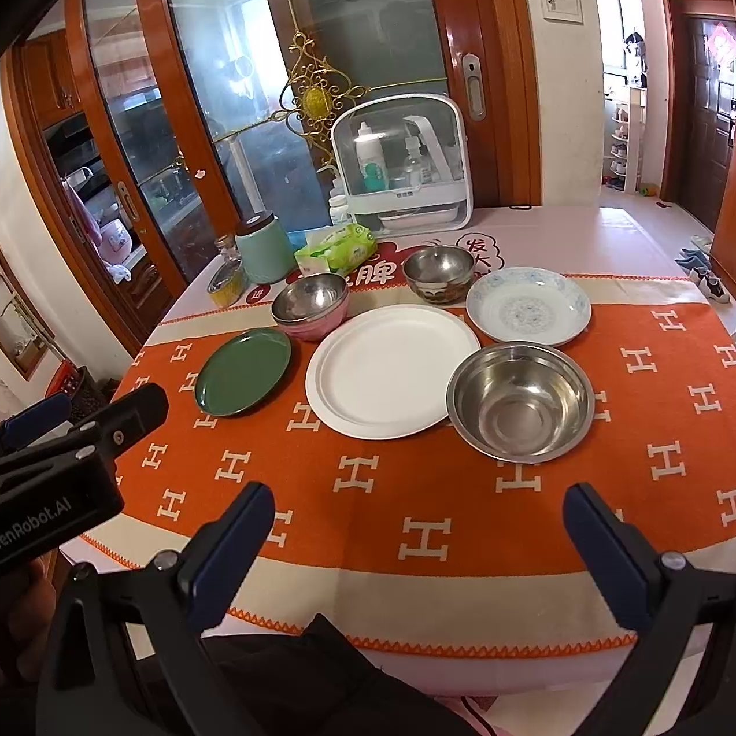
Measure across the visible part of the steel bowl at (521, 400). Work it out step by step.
Physical size ≈ 15.2 cm
Opposite edges: (446, 390), (594, 414)
Size in the image = √((594 − 446)² + (414 − 390)²) = 150 px
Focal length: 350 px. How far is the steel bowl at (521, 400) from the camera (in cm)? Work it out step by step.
Distance from the camera = focal length × physical size / size in the image = 350 × 15.2 / 150 = 35.5 cm
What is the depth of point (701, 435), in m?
0.32
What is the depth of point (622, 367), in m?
0.40
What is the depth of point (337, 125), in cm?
52.8
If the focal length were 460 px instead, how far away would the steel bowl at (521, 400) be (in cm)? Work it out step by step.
Distance from the camera = focal length × physical size / size in the image = 460 × 15.2 / 150 = 46.6 cm
